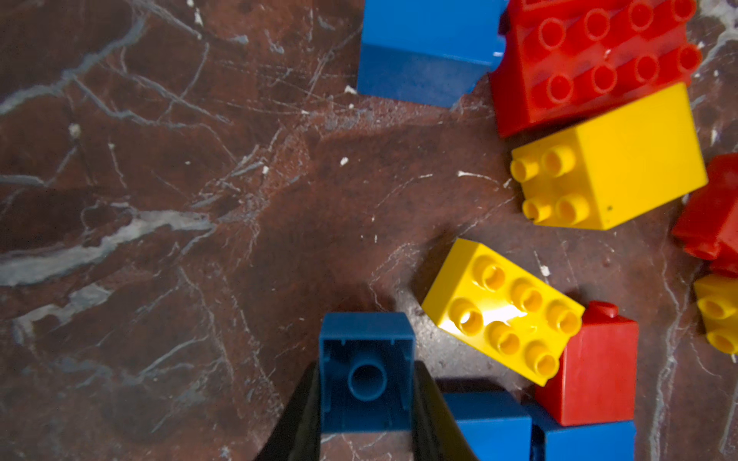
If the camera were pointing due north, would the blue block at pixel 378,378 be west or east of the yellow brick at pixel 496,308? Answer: west
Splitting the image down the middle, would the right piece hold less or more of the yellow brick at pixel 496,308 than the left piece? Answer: more
